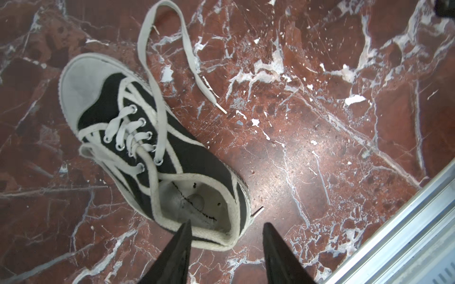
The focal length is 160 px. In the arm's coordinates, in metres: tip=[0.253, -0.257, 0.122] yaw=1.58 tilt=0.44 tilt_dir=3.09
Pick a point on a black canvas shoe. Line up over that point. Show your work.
Black canvas shoe: pixel (137, 137)
Where the gripper would land: (223, 203)
Error right in the picture ≈ -0.085 m
Error up in the picture ≈ 0.053 m
Picture right, in the arm's axes = (cos(yaw), sin(yaw)) = (cos(1.58), sin(1.58)) = (-0.009, 1.000)
Picture up, in the arm's axes = (-sin(yaw), cos(yaw)) = (-1.000, -0.009)
Move = error right · picture right + error up · picture up = -0.085 · (-0.009, 1.000) + 0.053 · (-1.000, -0.009) = (-0.052, -0.085) m
Goal = tip + move = (0.253, -0.257) + (-0.052, -0.085) = (0.201, -0.342) m
Distance to move = √((-0.052)² + (-0.085)²) = 0.100 m
Lined up already (within 0.02 m)? 0.100 ≥ 0.02, so no
